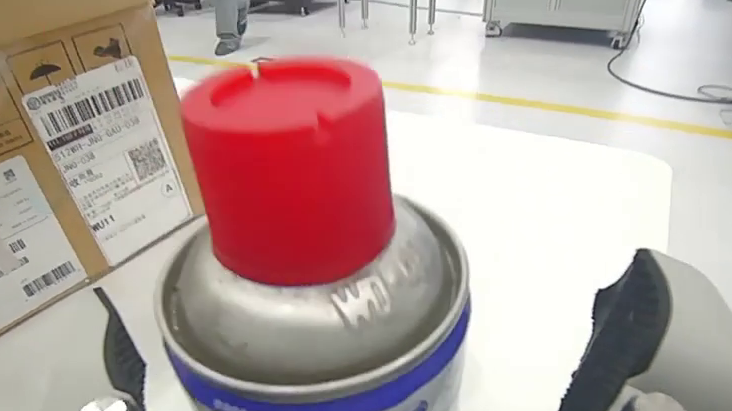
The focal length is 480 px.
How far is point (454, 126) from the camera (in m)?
0.506
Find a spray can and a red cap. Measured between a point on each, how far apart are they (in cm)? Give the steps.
Spray can: at (314, 301), depth: about 8.0 cm
Red cap: at (288, 147), depth: about 6.5 cm
Offset across the image: about 2.2 cm
Depth offset = 8.0 - 6.5 = 1.5 cm
Total distance = sqrt(offset across the image^2 + depth offset^2) = sqrt(2.2^2 + 1.5^2) = 2.7 cm
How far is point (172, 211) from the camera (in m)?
0.373
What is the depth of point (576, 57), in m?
2.740
